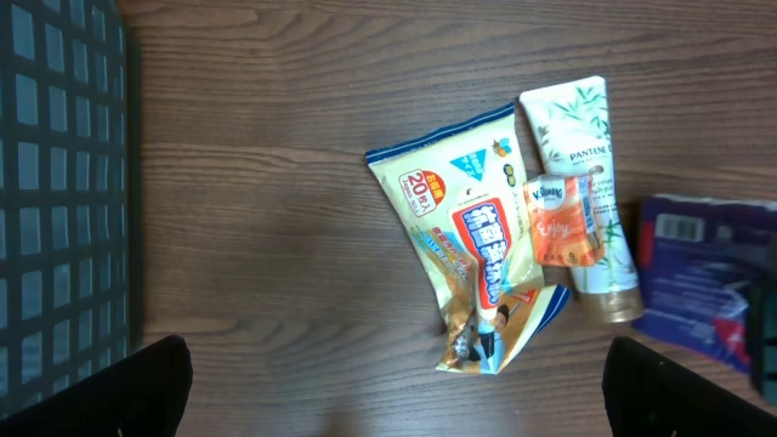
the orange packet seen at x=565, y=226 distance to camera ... 32.9 cm
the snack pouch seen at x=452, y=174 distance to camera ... 32.5 cm
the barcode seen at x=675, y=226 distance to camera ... 31.3 cm
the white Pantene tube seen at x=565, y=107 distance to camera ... 34.4 cm
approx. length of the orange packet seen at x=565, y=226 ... 7.7 cm
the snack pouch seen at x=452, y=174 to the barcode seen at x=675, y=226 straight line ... 18.3 cm
